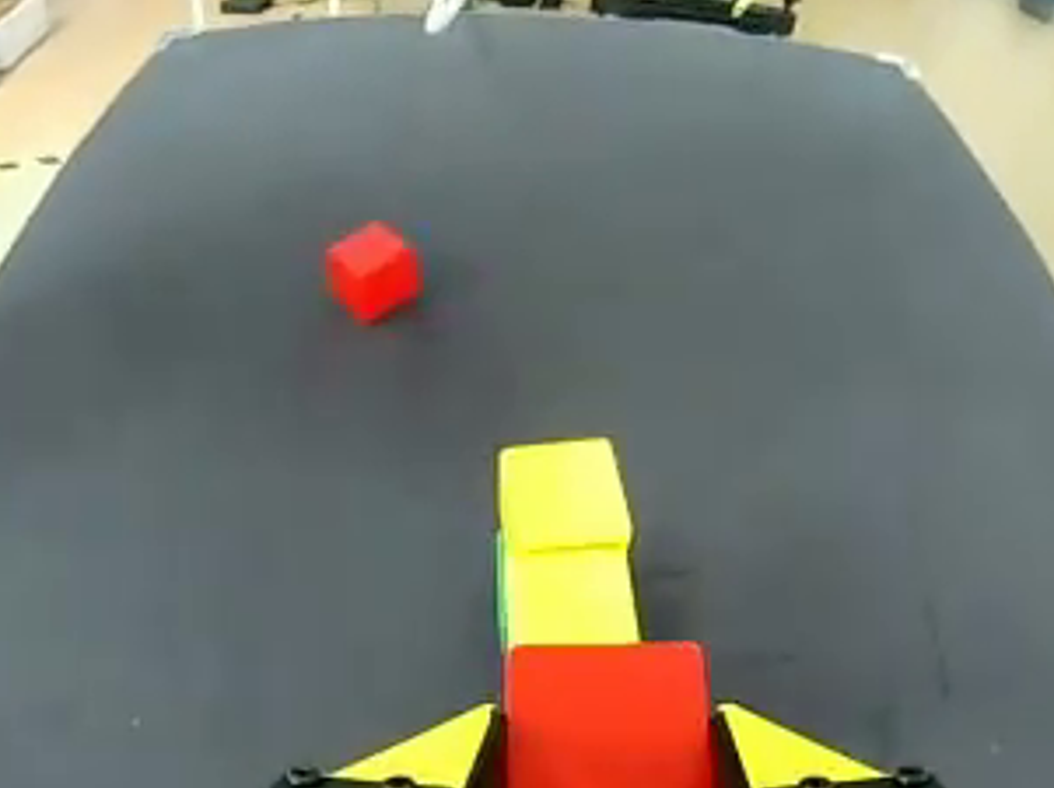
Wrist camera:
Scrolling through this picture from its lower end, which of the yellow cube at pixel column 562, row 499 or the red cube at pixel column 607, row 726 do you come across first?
The red cube
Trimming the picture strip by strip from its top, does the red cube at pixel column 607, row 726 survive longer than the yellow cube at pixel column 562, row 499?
Yes
